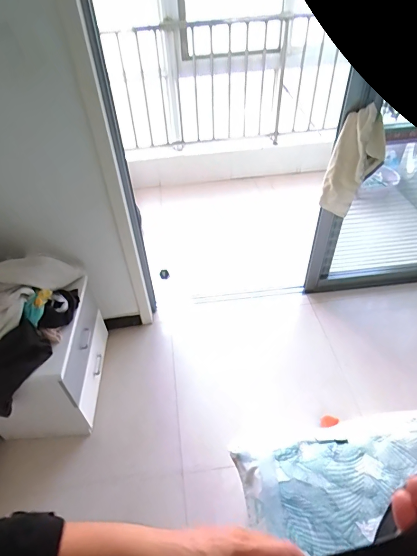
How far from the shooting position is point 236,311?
6.499 ft

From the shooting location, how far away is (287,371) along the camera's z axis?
1.690 m

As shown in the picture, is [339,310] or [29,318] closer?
[29,318]

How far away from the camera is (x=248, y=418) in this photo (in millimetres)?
1523

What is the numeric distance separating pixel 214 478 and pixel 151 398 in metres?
0.440

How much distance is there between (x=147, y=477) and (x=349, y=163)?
58.17 inches

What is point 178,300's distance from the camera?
2164 millimetres

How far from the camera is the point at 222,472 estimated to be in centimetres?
140.9

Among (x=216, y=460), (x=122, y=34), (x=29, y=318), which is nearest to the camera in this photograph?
(x=29, y=318)

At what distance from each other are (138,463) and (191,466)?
8.73 inches

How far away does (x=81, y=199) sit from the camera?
1511mm

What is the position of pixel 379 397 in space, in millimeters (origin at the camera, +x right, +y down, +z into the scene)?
(744, 523, 1592)

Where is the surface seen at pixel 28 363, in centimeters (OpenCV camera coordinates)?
(-64.2, 30.8, 128.9)

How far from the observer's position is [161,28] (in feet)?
7.868

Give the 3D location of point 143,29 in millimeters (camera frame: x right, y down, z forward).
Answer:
(-421, -1606, 2403)

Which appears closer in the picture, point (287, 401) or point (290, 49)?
point (287, 401)

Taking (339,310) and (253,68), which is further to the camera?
(253,68)

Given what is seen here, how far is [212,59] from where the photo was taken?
8.242 ft

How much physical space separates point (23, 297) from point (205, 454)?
36.53 inches

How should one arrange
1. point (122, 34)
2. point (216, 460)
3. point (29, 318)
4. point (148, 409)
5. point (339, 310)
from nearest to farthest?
point (29, 318) → point (216, 460) → point (148, 409) → point (339, 310) → point (122, 34)

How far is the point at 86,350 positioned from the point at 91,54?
1.087 metres

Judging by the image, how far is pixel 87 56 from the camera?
1226 mm

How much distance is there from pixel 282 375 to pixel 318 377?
0.535 feet
